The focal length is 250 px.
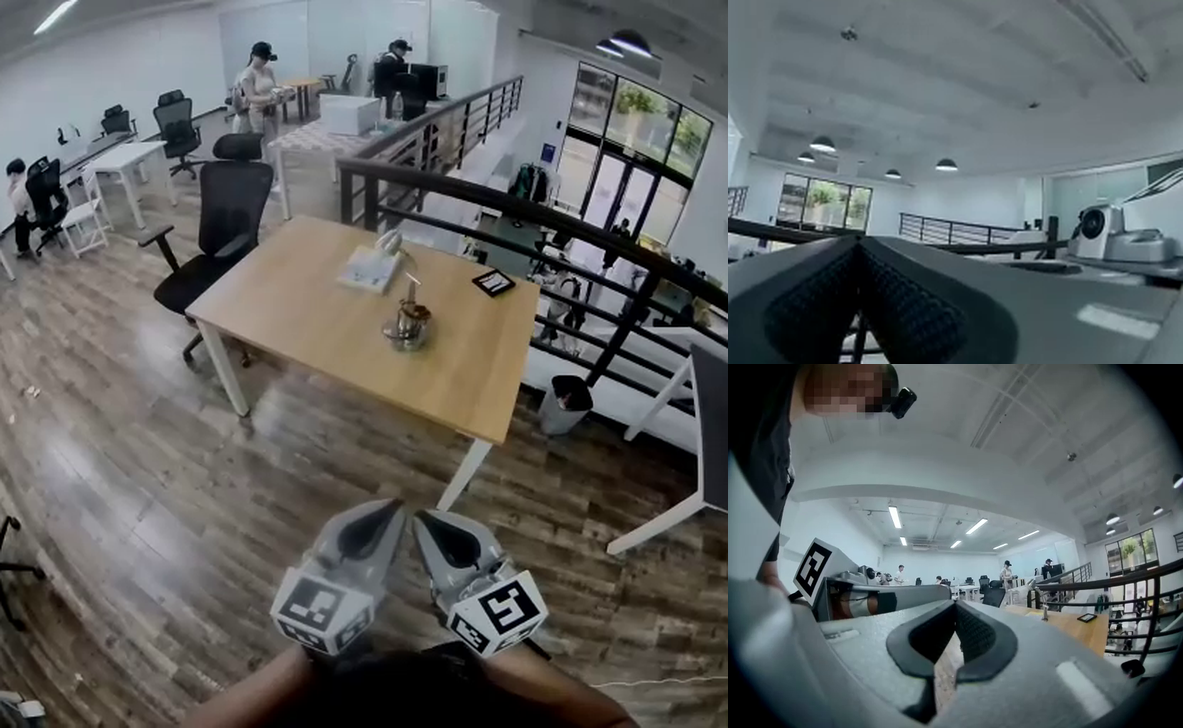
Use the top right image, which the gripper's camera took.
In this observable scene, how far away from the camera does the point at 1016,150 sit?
6760 millimetres

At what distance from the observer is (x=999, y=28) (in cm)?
323.5

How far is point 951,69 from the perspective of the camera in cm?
429.4

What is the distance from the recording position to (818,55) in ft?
11.769

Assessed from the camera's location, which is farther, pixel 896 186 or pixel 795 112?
pixel 896 186

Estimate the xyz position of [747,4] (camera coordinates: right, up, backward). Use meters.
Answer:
(-1.807, 1.600, -1.354)

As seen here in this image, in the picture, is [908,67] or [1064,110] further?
[1064,110]

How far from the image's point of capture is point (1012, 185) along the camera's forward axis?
6958 millimetres

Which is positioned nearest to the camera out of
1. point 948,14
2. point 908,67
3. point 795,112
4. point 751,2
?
point 751,2

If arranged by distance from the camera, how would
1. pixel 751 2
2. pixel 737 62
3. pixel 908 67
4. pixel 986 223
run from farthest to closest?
pixel 986 223, pixel 908 67, pixel 737 62, pixel 751 2

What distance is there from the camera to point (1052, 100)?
555.3 centimetres

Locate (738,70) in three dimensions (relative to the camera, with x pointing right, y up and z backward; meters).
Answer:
(-2.340, 1.168, -1.874)

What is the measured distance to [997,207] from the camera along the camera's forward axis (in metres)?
7.026

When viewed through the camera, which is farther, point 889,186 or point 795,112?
point 889,186

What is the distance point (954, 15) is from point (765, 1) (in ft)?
8.125

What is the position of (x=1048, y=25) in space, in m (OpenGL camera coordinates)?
(1.431, 2.012, -3.173)

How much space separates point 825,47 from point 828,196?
4004 mm

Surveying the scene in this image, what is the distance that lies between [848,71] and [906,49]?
1.437m

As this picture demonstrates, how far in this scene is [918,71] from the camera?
4.363m

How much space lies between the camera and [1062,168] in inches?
254.09

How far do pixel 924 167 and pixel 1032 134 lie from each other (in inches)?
125.99

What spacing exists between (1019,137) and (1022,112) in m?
0.712

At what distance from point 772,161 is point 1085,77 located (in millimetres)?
7263
